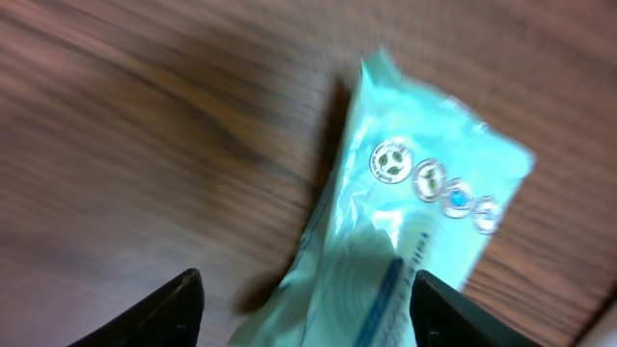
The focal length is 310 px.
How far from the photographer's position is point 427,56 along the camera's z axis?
0.128 metres

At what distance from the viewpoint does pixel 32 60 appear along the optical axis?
0.342 ft

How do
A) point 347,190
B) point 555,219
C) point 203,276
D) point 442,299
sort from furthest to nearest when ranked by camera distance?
point 555,219 → point 203,276 → point 347,190 → point 442,299

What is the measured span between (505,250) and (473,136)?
0.077 meters

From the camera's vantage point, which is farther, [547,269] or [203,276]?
[547,269]

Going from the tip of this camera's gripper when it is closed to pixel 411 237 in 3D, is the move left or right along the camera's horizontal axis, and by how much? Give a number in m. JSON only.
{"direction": "right", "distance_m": 0.037}

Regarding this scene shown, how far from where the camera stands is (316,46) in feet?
0.392

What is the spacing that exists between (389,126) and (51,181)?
121 mm

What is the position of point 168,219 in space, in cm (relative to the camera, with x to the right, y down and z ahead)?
(-5.4, 1.8, 12.2)

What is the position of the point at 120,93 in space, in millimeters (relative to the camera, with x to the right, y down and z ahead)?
(-66, -28, 111)

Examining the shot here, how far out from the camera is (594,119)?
0.486ft

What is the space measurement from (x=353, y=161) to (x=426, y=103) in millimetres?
31

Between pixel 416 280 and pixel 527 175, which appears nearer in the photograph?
pixel 416 280

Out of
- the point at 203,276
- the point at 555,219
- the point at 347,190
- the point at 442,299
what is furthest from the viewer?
the point at 555,219

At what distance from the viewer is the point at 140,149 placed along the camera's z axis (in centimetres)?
11.5

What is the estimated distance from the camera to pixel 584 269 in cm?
16.4

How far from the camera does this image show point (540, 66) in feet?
0.453

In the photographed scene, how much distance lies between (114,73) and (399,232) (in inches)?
4.50

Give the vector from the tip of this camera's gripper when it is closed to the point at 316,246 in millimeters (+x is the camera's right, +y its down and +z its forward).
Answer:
(5, -5, 29)

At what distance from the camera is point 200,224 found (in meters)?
0.124

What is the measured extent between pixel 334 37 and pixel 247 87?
0.039 meters

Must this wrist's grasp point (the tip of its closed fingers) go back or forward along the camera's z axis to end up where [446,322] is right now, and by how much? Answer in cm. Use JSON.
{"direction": "back", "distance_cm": 2.4}

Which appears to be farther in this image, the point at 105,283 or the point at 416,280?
the point at 105,283

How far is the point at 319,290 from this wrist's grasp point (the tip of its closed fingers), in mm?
16

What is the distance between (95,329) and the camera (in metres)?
0.124

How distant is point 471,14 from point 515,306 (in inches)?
5.66

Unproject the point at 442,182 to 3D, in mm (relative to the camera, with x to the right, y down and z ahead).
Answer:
(47, 4, 108)
